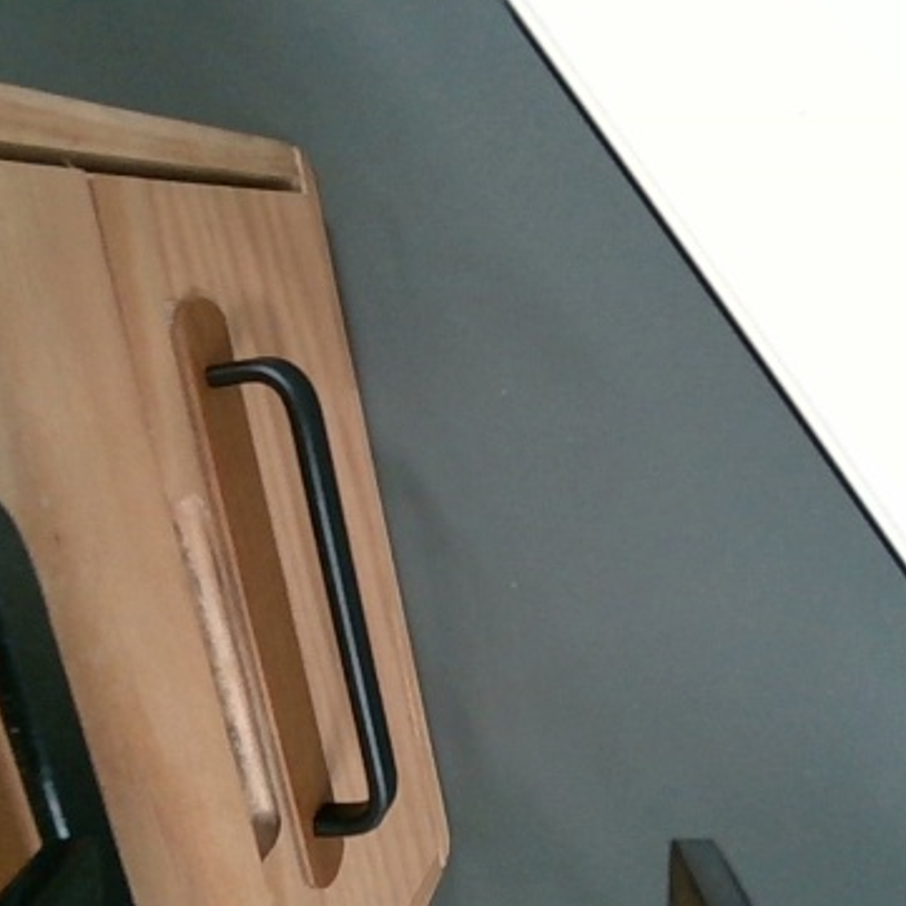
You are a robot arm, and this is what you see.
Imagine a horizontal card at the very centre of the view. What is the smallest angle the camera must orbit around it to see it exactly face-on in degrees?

around 20 degrees

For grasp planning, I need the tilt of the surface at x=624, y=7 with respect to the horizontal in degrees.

around 1 degree

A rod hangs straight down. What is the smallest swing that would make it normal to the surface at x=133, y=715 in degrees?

around 89 degrees

